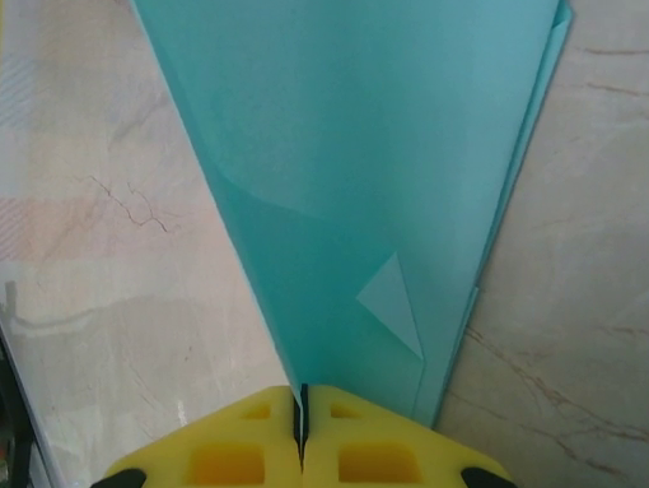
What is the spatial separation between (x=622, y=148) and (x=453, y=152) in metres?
0.023

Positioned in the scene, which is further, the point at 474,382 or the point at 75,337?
the point at 75,337

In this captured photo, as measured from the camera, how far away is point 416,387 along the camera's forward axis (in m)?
0.086

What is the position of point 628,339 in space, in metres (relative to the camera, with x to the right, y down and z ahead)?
(0.037, 0.012, 0.063)

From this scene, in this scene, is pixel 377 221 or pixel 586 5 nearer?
pixel 586 5

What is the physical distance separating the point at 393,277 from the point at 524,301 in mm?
23

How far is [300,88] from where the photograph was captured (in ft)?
0.309

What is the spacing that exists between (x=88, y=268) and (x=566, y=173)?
195 mm

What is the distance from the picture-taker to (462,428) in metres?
0.080

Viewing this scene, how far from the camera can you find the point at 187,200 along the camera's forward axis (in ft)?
0.471

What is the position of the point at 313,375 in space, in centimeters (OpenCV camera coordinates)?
(-0.2, 2.6, 9.9)

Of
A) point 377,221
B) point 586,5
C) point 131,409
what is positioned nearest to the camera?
point 586,5

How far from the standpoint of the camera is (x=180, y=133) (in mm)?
146

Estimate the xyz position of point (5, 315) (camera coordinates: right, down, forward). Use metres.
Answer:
(-0.228, 0.051, 0.343)

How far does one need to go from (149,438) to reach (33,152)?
200 millimetres

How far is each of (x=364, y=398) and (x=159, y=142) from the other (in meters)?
0.107

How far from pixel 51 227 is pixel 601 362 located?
0.257m

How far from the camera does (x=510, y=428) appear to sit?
7.4 cm

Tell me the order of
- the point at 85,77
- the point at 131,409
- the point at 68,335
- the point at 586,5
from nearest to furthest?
the point at 586,5 < the point at 131,409 < the point at 85,77 < the point at 68,335

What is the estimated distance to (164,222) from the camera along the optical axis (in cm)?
15.4

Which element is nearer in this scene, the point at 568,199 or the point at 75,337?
the point at 568,199

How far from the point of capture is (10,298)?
0.328m

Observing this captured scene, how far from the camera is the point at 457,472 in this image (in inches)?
2.46
